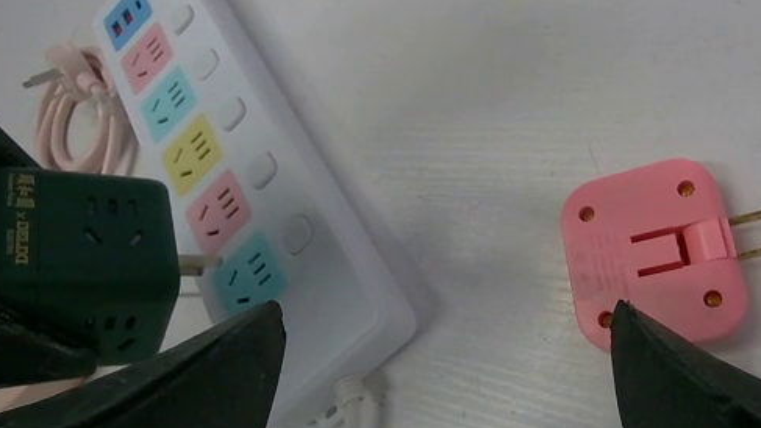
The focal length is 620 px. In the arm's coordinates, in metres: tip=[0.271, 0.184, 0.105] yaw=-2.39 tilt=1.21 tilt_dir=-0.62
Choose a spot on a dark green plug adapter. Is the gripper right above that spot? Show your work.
Dark green plug adapter: at (72, 247)
Spot straight below the gripper: (569, 358)
Error right in the picture ≈ -0.132 m
Error up in the picture ≈ 0.030 m
Picture right, in the arm's axes = (cos(yaw), sin(yaw)) = (cos(-2.39), sin(-2.39)) = (-0.731, -0.683)
Picture up, in the arm's axes = (-sin(yaw), cos(yaw)) = (0.683, -0.731)
Move = error right × picture right + error up × picture up = -0.132 × (-0.731, -0.683) + 0.030 × (0.683, -0.731) = (0.117, 0.068) m
Target = tip + move = (0.271, 0.184) + (0.117, 0.068) = (0.388, 0.252) m
Length of the move = √(0.117² + 0.068²) = 0.135 m
Lined up (within 0.02 m)? 0.135 ≥ 0.02, so no
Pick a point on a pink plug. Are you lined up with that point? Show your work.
Pink plug: at (649, 239)
Spot straight below the gripper: (569, 358)
Error right in the picture ≈ 0.036 m
Error up in the picture ≈ 0.038 m
Picture right, in the arm's axes = (cos(yaw), sin(yaw)) = (cos(-2.39), sin(-2.39)) = (-0.731, -0.683)
Picture up, in the arm's axes = (-sin(yaw), cos(yaw)) = (0.683, -0.731)
Move = error right × picture right + error up × picture up = 0.036 × (-0.731, -0.683) + 0.038 × (0.683, -0.731) = (0.000, -0.052) m
Target = tip + move = (0.271, 0.184) + (0.000, -0.052) = (0.271, 0.132) m
Length of the move = √(0.000² + (-0.052)²) = 0.052 m
Lined up (within 0.02 m)? 0.052 ≥ 0.02, so no
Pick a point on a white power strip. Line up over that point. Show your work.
White power strip: at (260, 205)
Spot straight below the gripper: (569, 358)
Error right in the picture ≈ -0.133 m
Error up in the picture ≈ 0.071 m
Picture right, in the arm's axes = (cos(yaw), sin(yaw)) = (cos(-2.39), sin(-2.39)) = (-0.731, -0.683)
Picture up, in the arm's axes = (-sin(yaw), cos(yaw)) = (0.683, -0.731)
Move = error right × picture right + error up × picture up = -0.133 × (-0.731, -0.683) + 0.071 × (0.683, -0.731) = (0.146, 0.039) m
Target = tip + move = (0.271, 0.184) + (0.146, 0.039) = (0.417, 0.223) m
Length of the move = √(0.146² + 0.039²) = 0.151 m
Lined up before the move (within 0.02 m)? 0.151 ≥ 0.02, so no
